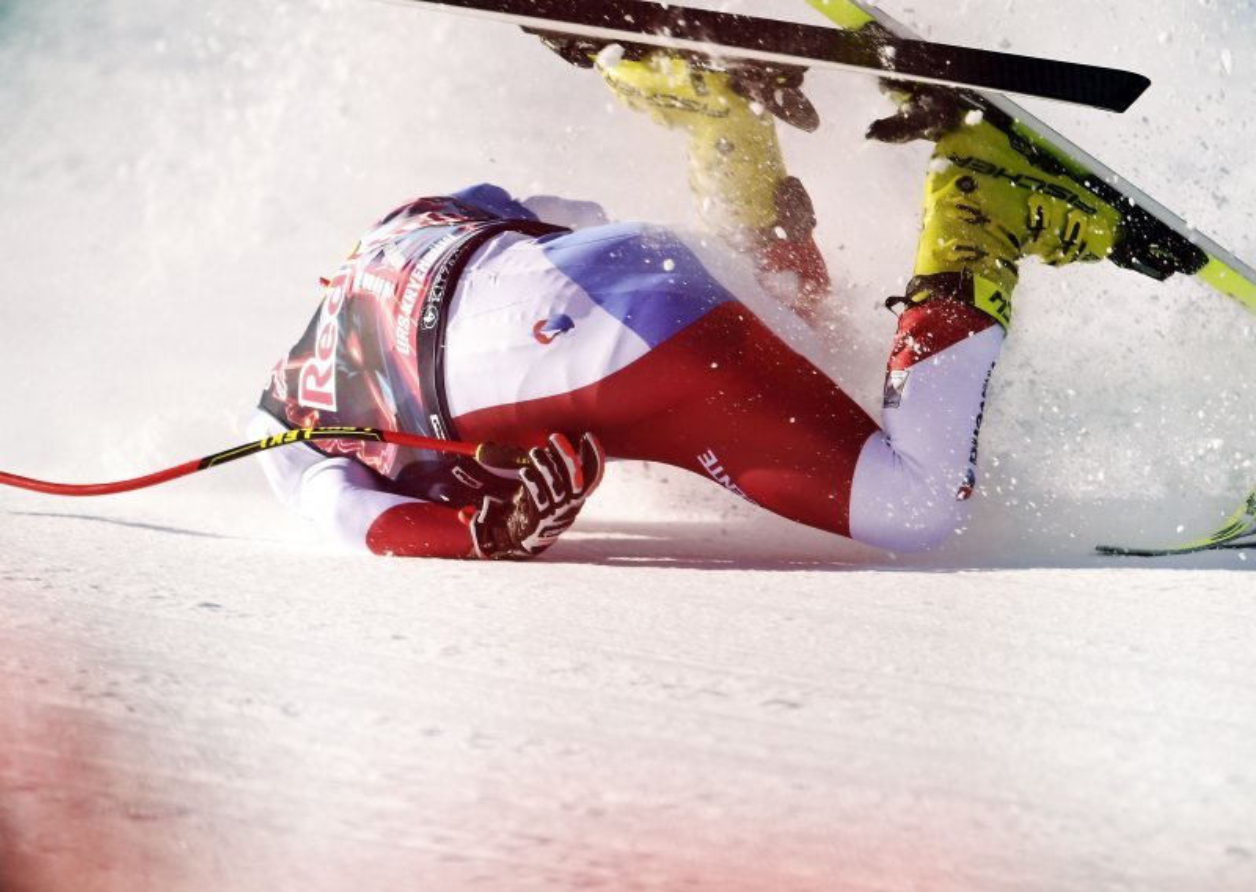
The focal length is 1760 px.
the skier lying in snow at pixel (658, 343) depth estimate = 1.67m
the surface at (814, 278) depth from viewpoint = 2.07m
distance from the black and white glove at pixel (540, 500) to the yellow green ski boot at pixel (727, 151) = 0.54m
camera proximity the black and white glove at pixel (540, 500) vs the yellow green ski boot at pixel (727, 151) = The black and white glove
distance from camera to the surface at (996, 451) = 1.93m
